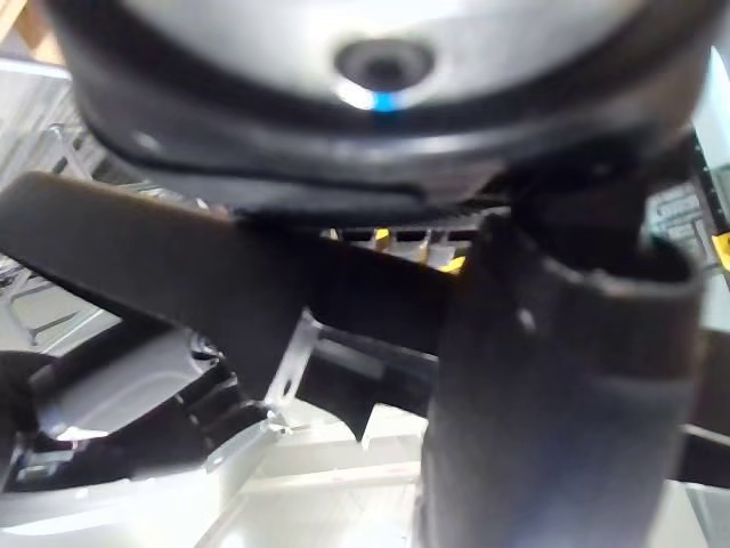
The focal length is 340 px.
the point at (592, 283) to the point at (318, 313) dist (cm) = 5.0
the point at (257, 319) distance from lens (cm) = 7.4
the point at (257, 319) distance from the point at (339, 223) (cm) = 2.8
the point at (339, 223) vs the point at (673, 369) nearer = point at (673, 369)
